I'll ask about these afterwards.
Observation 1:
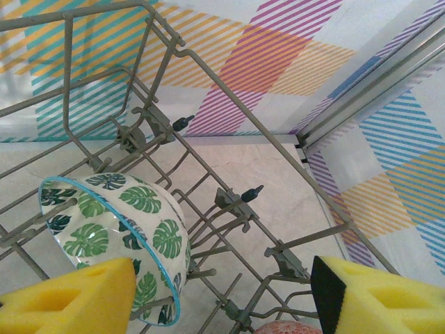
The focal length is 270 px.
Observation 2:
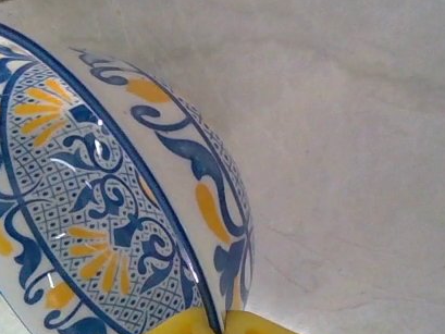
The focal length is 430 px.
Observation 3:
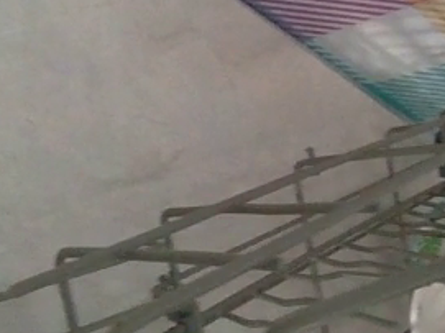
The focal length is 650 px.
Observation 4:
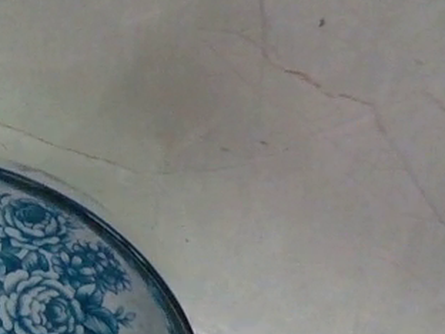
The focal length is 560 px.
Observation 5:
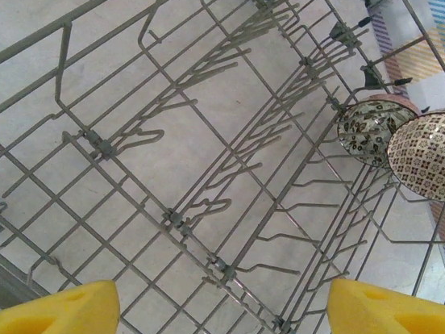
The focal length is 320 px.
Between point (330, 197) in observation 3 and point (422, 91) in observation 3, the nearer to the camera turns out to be point (330, 197) in observation 3.
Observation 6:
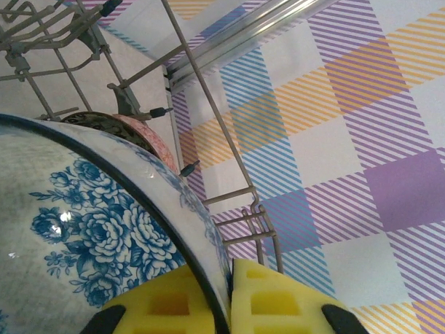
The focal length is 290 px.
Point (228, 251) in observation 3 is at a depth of 16 in.
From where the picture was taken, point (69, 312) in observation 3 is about 12 in away.
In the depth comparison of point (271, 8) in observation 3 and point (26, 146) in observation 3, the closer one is point (26, 146) in observation 3.
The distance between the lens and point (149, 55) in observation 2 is 9 in.
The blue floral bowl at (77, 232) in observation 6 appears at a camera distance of 5 in.
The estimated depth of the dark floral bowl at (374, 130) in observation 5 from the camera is 17 in.
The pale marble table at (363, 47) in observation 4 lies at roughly 6 in from the camera.
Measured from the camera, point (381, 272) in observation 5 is 20 in away.
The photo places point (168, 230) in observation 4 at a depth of 7 in.
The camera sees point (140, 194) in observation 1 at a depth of 6 in.
